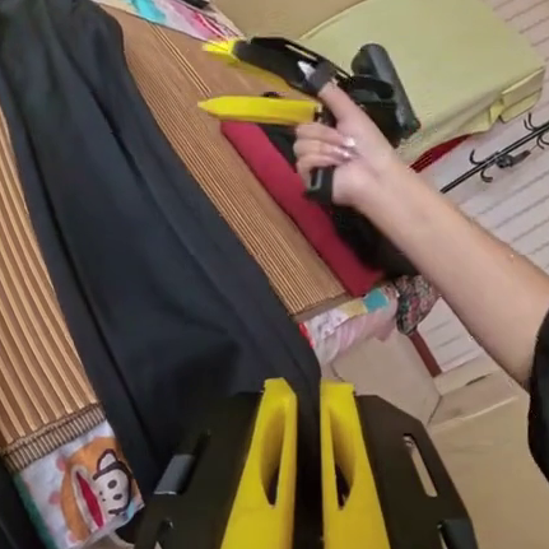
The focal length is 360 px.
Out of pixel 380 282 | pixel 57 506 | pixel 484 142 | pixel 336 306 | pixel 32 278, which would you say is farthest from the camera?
pixel 484 142

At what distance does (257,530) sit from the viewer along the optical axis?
0.204 feet

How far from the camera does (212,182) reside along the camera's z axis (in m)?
0.471

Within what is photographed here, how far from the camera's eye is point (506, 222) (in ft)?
6.211

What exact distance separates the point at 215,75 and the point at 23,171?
1.953 feet

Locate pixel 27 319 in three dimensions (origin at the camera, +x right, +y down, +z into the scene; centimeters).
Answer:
(-16.2, 1.8, 21.0)

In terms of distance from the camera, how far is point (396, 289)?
2.347ft

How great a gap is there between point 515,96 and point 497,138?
282 mm

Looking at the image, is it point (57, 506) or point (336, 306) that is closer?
point (57, 506)

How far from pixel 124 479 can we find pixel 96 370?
7.4 centimetres

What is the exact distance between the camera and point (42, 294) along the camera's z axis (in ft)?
0.741

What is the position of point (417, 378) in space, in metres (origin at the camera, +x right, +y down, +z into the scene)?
(0.892, 0.619, 2.072)

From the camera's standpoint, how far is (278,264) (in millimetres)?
456

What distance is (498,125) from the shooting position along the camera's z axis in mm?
1798

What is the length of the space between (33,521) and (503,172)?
7.742 feet

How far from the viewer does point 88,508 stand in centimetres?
17.6

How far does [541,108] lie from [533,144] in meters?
0.248

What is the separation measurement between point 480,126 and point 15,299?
7.177ft

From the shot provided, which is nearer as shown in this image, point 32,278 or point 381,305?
point 32,278

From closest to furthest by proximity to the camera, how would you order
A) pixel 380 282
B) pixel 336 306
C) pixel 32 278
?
1. pixel 32 278
2. pixel 336 306
3. pixel 380 282

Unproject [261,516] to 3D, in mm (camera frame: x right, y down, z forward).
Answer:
(-4, 51, 66)

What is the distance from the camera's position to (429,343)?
2.281 meters

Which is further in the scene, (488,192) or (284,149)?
(488,192)
